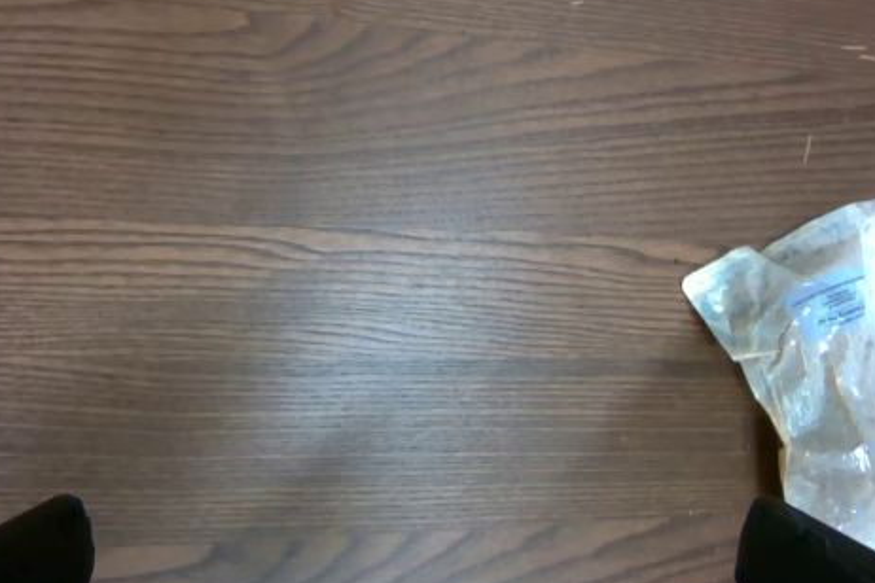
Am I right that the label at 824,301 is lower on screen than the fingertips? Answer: No.
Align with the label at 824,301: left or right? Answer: Right.
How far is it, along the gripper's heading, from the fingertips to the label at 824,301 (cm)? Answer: 25.8 centimetres.
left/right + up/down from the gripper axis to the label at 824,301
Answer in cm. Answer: 24.9 centimetres to the right, then 8.0 centimetres down.
